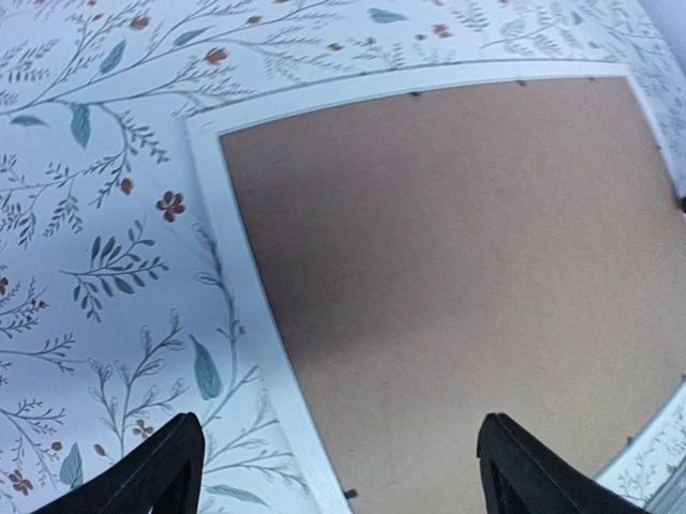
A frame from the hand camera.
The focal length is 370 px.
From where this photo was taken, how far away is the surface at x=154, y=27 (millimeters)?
203 mm
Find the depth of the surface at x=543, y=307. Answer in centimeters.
21.7 cm
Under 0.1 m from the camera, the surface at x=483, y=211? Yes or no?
no
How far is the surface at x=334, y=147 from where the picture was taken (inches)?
8.2 in
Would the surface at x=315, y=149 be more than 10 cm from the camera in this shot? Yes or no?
yes
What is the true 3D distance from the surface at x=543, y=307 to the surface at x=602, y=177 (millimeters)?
138 mm
